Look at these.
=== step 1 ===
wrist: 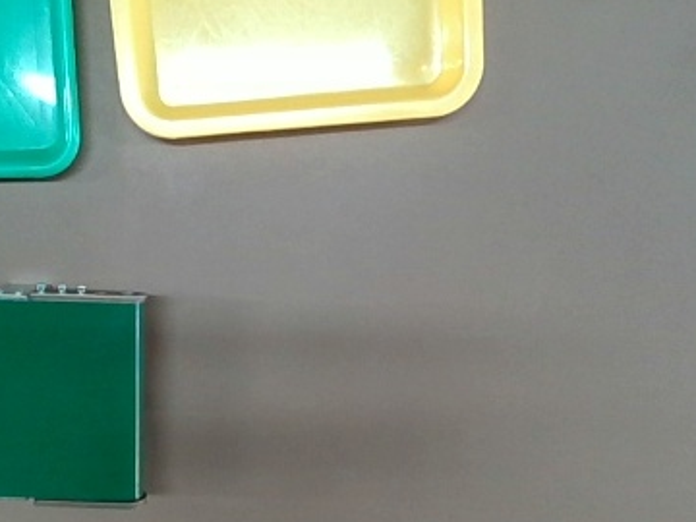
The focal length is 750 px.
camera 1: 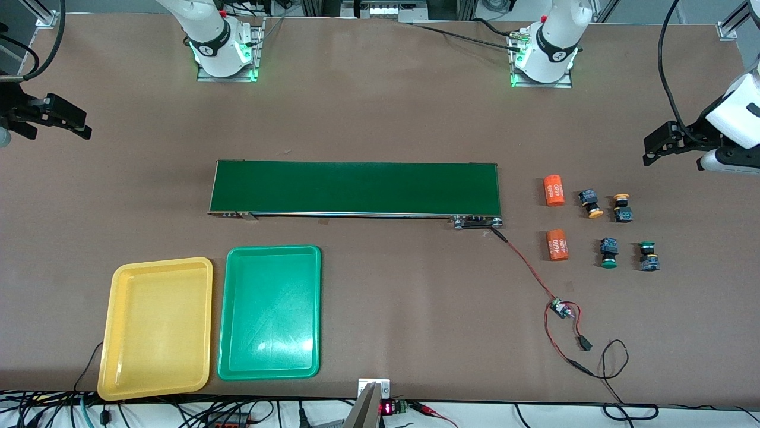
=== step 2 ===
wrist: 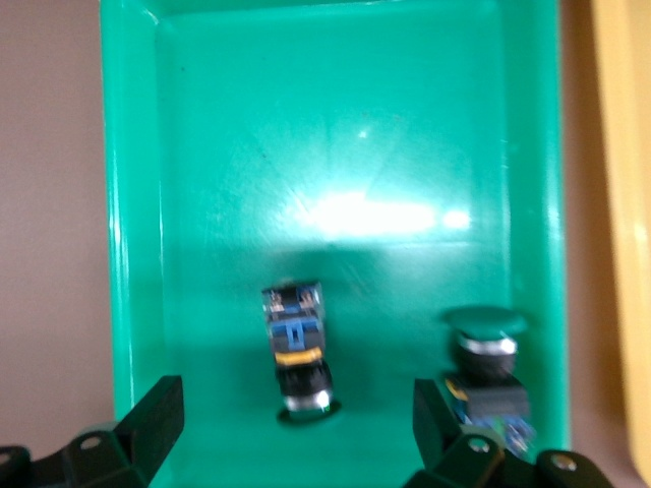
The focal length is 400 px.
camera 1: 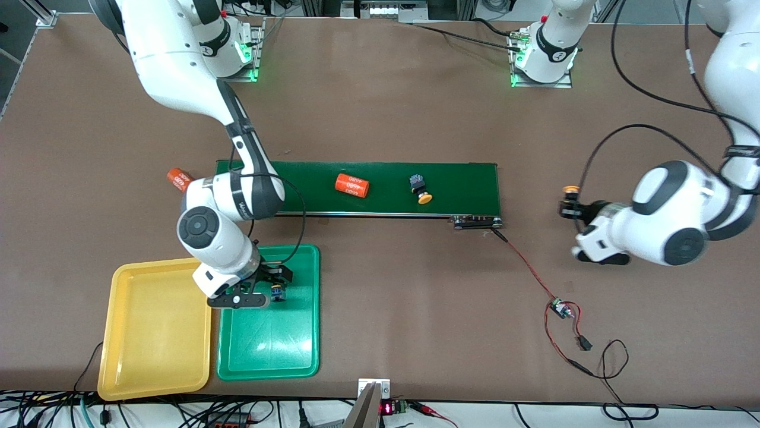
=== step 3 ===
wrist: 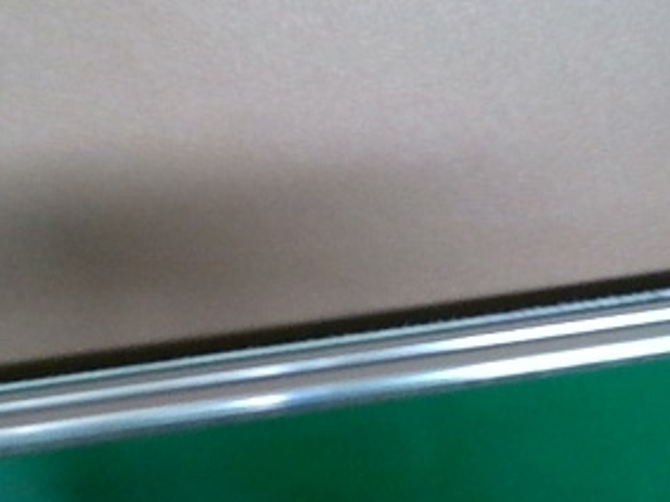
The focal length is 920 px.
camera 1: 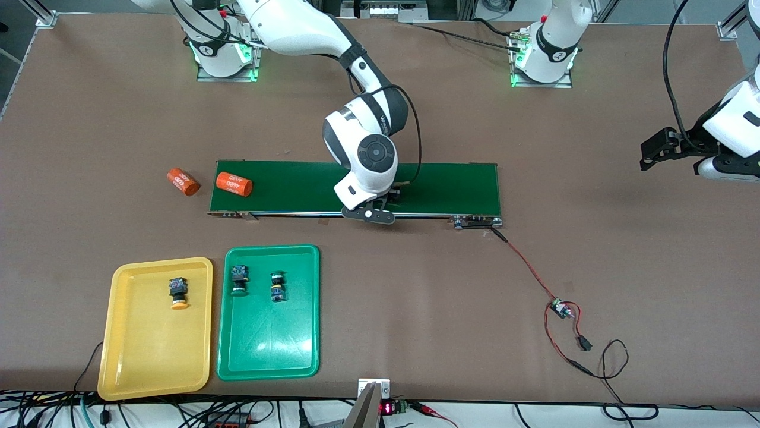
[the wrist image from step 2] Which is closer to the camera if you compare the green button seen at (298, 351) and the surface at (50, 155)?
The green button seen at (298, 351).

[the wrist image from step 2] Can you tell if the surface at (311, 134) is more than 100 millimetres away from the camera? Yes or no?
Yes.

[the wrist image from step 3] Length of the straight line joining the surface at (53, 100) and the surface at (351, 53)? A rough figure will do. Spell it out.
Sixty-four millimetres.

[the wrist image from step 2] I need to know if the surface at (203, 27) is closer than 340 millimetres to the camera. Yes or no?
Yes.

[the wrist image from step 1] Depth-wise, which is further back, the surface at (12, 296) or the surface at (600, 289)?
The surface at (600, 289).

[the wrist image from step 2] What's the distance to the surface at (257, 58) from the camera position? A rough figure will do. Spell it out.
Two hundred forty millimetres.

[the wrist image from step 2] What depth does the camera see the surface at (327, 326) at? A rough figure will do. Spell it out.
Two hundred forty-one millimetres.

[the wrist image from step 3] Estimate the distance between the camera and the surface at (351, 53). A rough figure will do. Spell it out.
One hundred ninety-seven millimetres.

